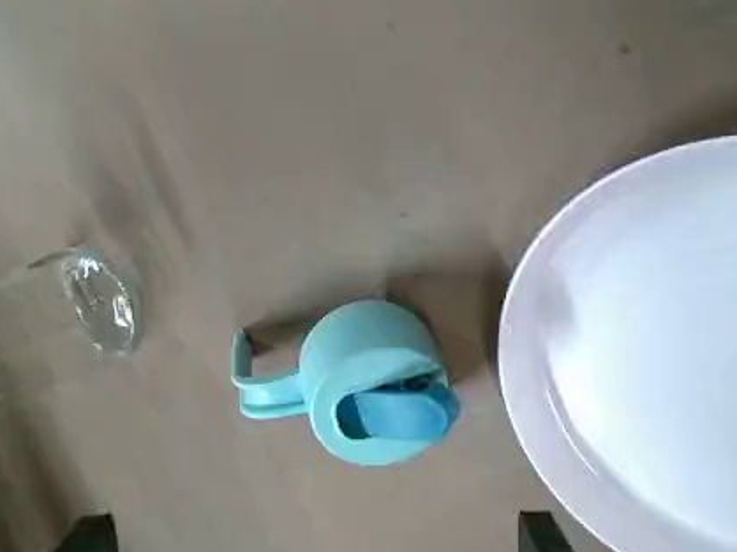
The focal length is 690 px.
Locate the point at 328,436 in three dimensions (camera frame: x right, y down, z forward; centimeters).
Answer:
(-1.6, 6.6, 28.0)

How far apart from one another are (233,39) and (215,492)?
30.6 cm

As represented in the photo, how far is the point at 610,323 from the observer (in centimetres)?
26.4

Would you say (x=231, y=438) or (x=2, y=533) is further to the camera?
(x=2, y=533)

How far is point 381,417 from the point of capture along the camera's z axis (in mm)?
272

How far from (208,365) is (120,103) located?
16.6 centimetres

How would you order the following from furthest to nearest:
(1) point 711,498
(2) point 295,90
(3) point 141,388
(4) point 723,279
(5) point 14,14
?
(3) point 141,388 > (5) point 14,14 > (2) point 295,90 > (1) point 711,498 > (4) point 723,279

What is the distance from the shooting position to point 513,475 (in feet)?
1.063

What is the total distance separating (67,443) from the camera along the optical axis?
576mm

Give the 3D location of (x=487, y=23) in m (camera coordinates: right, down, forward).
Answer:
(0.044, -0.094, 0.256)

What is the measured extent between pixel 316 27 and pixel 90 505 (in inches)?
18.94

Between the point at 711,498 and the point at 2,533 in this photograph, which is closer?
the point at 711,498

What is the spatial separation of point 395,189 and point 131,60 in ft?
0.573

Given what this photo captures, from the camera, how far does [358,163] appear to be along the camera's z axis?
1.019 ft

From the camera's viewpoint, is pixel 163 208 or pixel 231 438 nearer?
pixel 163 208

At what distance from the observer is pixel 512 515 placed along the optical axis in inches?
13.13

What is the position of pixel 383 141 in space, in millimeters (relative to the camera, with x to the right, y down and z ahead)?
(7, -59, 300)

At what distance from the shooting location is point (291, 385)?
310 mm

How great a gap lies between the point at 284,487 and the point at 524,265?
244mm

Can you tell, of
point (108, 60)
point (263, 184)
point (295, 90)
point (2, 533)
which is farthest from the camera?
point (2, 533)

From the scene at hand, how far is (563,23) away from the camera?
0.241 meters

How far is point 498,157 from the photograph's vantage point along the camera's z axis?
272 millimetres

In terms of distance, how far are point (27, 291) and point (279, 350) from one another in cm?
17.8
